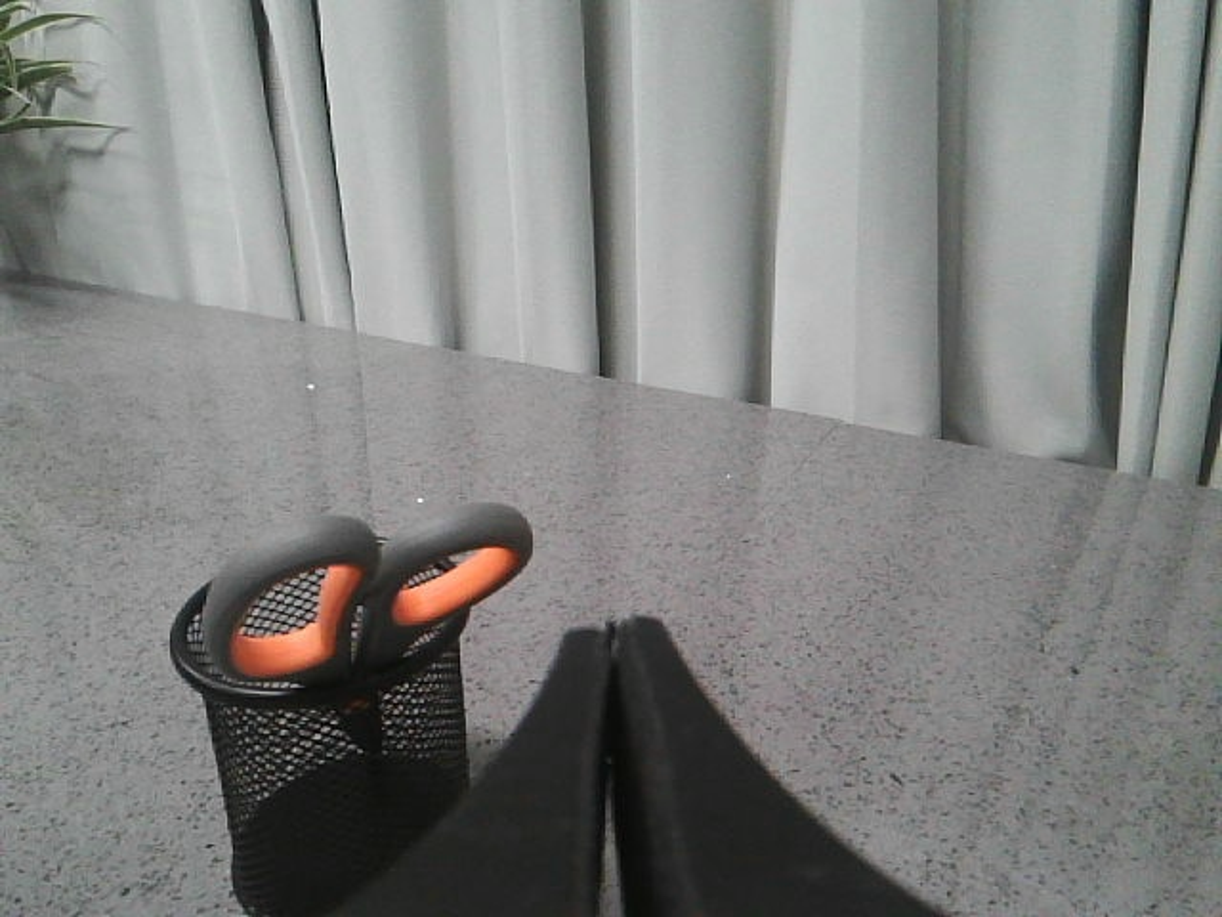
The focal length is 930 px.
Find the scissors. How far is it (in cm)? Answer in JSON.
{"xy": [281, 606], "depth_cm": 33.2}
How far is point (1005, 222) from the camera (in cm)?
65.8
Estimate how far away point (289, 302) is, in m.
0.947
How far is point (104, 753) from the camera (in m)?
0.370
